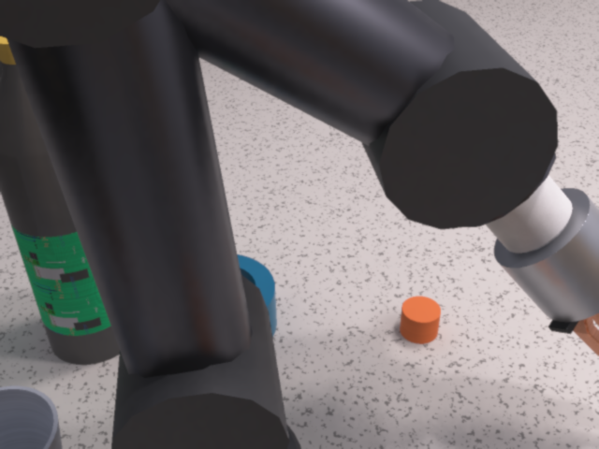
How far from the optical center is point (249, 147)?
1003 millimetres

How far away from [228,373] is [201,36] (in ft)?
0.654

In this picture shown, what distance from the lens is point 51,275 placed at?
59.8cm

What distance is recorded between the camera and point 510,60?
40.4cm

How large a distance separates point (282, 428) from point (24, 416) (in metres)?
0.222

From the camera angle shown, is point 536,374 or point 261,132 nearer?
point 536,374

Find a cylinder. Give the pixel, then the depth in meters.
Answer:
(419, 320), 0.664 meters

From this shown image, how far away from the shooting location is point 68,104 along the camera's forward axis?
0.992ft

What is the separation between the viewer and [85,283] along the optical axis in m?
0.610

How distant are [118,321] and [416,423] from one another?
1.043 feet

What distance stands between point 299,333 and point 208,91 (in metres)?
0.594

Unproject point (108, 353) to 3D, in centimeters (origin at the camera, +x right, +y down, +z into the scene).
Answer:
(-18.5, 12.4, 66.4)

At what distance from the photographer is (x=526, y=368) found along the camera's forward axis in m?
0.652

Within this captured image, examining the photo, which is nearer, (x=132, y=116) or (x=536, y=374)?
(x=132, y=116)

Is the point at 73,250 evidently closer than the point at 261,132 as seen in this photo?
Yes

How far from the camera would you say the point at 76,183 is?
331mm

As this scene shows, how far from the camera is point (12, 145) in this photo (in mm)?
527

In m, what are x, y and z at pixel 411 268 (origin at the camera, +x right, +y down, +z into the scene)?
(0.126, 0.050, 0.773)
